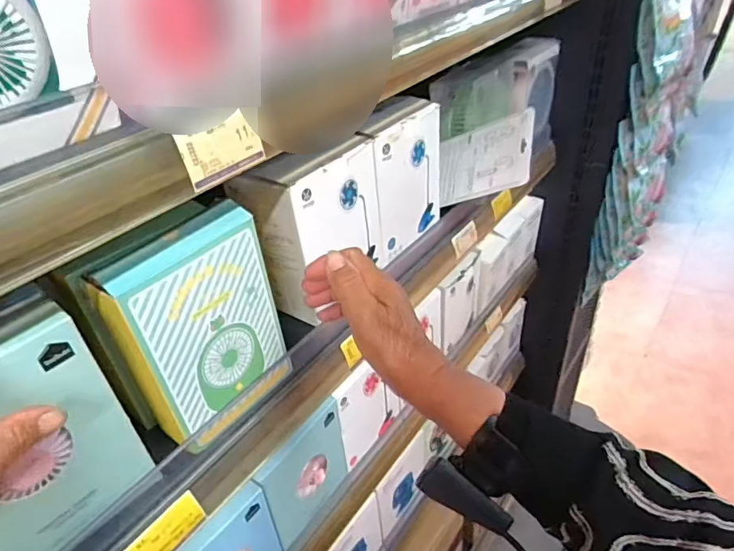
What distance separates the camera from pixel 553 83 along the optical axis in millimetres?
945

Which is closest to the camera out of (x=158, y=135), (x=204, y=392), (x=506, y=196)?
(x=158, y=135)

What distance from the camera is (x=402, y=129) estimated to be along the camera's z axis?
580 millimetres

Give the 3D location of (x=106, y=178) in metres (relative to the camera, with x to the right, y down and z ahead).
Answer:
(-0.155, -0.057, 0.288)

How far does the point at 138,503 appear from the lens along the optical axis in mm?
383

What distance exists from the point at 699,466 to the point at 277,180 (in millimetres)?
1818

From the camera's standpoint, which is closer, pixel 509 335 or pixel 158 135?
pixel 158 135

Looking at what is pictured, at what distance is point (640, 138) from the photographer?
953 millimetres

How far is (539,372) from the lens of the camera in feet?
4.199

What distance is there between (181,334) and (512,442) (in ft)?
0.846

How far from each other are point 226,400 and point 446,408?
198mm

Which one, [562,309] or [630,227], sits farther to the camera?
[562,309]

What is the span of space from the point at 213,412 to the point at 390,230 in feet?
1.031

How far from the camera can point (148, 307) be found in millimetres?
344

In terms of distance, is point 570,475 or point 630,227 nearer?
point 570,475

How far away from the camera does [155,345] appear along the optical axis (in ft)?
1.167

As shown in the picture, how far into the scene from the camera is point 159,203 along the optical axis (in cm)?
31.2

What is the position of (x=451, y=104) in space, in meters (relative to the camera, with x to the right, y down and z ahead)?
(0.128, -0.260, 0.775)

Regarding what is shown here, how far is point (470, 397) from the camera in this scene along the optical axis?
1.181 feet

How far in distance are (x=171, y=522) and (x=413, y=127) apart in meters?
0.482

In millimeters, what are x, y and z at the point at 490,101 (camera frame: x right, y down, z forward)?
(189, -267, 784)

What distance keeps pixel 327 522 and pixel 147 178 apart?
0.544m

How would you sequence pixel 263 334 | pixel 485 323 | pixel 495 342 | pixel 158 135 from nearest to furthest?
1. pixel 158 135
2. pixel 263 334
3. pixel 485 323
4. pixel 495 342
